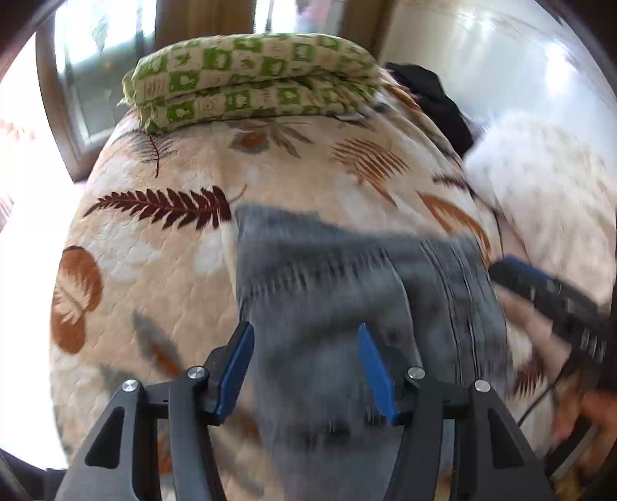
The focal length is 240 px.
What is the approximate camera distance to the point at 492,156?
11.59 inches

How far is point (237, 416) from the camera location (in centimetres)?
14.4

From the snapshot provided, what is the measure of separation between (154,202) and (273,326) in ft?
0.675

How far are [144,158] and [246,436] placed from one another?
14.34 inches

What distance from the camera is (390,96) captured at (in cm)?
45.0

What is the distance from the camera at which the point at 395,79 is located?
47.8 cm

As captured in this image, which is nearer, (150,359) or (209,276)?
(150,359)

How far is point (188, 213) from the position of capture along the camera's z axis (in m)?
0.226

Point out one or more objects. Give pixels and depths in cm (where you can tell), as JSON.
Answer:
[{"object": "leaf-patterned bedspread", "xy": [161, 254], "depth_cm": 19.8}, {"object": "black garment", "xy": [435, 100], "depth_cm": 39.5}, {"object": "white quilt", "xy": [539, 181]}, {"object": "folded green-and-cream checked blanket", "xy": [251, 80], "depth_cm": 28.8}]

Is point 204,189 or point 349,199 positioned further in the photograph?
point 349,199

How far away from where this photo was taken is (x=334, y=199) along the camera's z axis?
0.274 metres

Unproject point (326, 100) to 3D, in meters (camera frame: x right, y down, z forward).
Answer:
(0.040, -0.309, 0.368)

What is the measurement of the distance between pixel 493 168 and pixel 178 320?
1.649 feet

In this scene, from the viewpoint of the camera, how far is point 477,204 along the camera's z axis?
0.351 m

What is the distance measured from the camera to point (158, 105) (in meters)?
0.249

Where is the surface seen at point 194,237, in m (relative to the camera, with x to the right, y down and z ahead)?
(-0.107, -0.027, 0.214)

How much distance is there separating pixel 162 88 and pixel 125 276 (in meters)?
0.258

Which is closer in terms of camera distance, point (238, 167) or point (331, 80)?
point (238, 167)
